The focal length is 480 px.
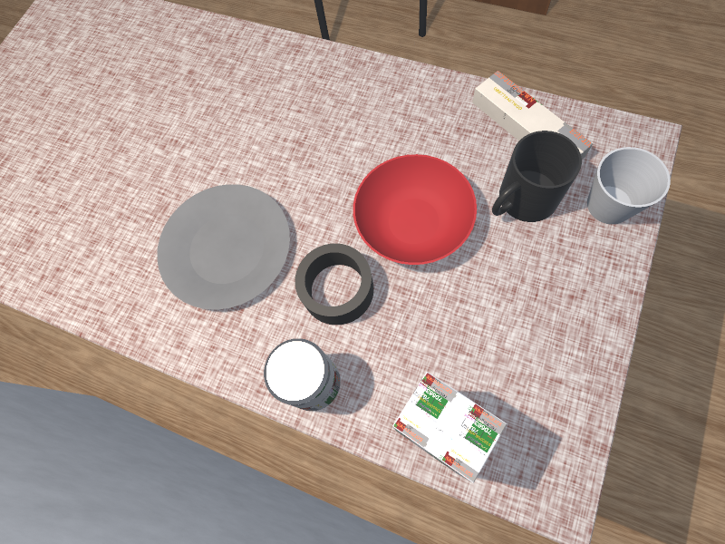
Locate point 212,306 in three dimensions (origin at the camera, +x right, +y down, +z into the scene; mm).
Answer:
(-209, 49, 667)

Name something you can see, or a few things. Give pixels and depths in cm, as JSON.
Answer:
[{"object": "can", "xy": [302, 375], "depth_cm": 53.2}, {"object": "plate", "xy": [223, 247], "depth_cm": 71.4}, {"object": "mug", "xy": [539, 167], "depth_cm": 69.7}, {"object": "box", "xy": [449, 427], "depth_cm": 45.1}]

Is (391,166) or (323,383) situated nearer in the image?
(323,383)

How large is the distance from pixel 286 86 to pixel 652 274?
1.28m

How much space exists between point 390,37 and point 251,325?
162.3 cm

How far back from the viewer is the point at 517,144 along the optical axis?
0.62m

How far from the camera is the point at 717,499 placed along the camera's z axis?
50.06 inches

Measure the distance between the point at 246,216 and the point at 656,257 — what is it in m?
1.35

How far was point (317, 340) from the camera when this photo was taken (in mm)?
657

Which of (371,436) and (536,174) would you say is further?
(536,174)

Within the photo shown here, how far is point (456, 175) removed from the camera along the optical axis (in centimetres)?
67.7

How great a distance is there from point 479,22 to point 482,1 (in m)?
0.10

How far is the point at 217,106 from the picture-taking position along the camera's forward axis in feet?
2.66

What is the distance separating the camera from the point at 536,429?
1.946ft

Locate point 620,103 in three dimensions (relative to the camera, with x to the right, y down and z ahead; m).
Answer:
(0.924, -0.602, 1.712)

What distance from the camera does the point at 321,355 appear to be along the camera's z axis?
0.54 metres

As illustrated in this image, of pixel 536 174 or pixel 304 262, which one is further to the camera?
pixel 536 174

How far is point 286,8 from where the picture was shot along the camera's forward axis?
2.02 m
